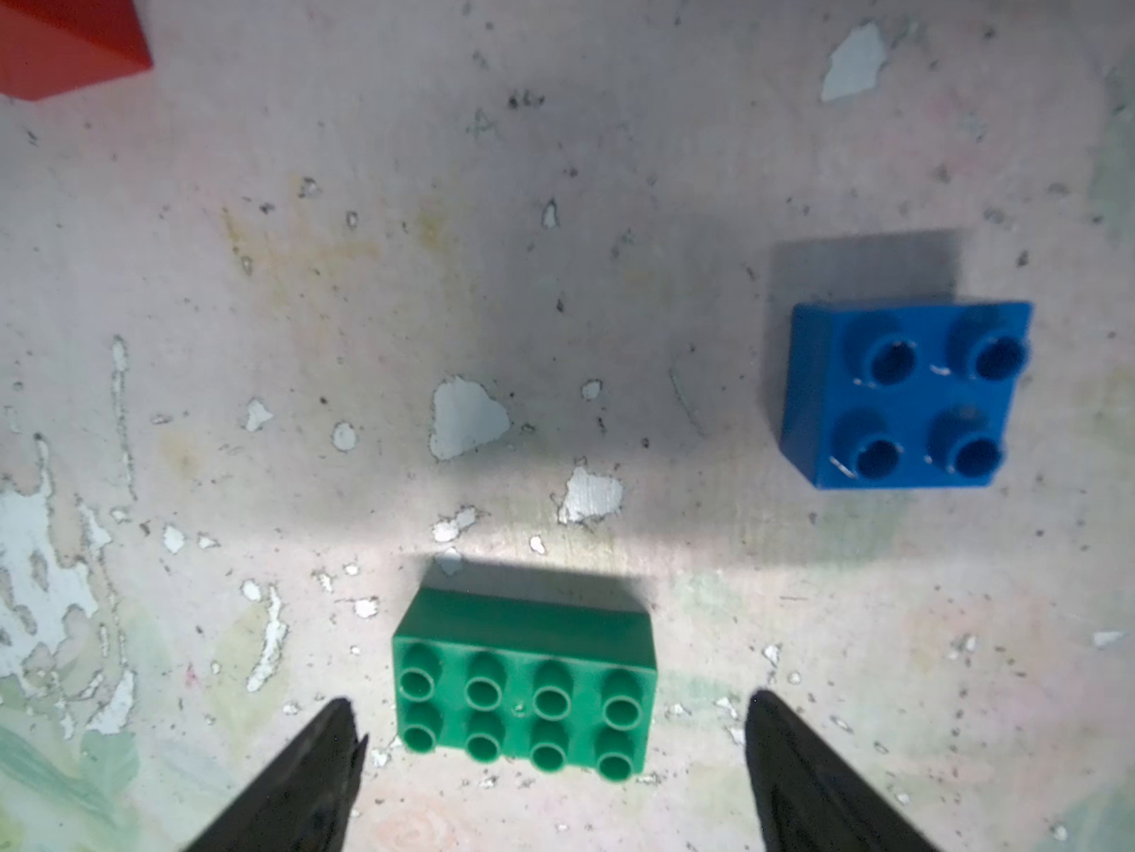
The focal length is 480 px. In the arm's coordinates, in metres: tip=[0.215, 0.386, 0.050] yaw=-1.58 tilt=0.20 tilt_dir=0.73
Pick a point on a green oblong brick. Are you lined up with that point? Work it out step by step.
Green oblong brick: pixel (524, 694)
Spot straight below the gripper: (558, 621)
Error right in the picture ≈ -0.008 m
Error up in the picture ≈ -0.015 m
Picture right, in the arm's axes = (cos(yaw), sin(yaw)) = (cos(-1.58), sin(-1.58)) = (-0.009, -1.000)
Picture up, in the arm's axes = (-sin(yaw), cos(yaw)) = (1.000, -0.009)
Move = error right · picture right + error up · picture up = -0.008 · (-0.009, -1.000) + (-0.015) · (1.000, -0.009) = (-0.015, 0.008) m
New position = tip + move = (0.215, 0.386) + (-0.015, 0.008) = (0.200, 0.394) m
Length of the move = √((-0.015)² + 0.008²) = 0.017 m
Lined up (within 0.02 m)? 0.017 < 0.02, so yes
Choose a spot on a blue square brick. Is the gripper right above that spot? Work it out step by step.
Blue square brick: pixel (901, 393)
Spot straight below the gripper: (558, 621)
Error right in the picture ≈ 0.062 m
Error up in the picture ≈ 0.059 m
Picture right, in the arm's axes = (cos(yaw), sin(yaw)) = (cos(-1.58), sin(-1.58)) = (-0.009, -1.000)
Picture up, in the arm's axes = (-sin(yaw), cos(yaw)) = (1.000, -0.009)
Move = error right · picture right + error up · picture up = 0.062 · (-0.009, -1.000) + 0.059 · (1.000, -0.009) = (0.058, -0.063) m
New position = tip + move = (0.215, 0.386) + (0.058, -0.063) = (0.273, 0.323) m
Length of the move = √(0.058² + (-0.063)²) = 0.086 m
Lined up (within 0.02 m)? 0.086 ≥ 0.02, so no
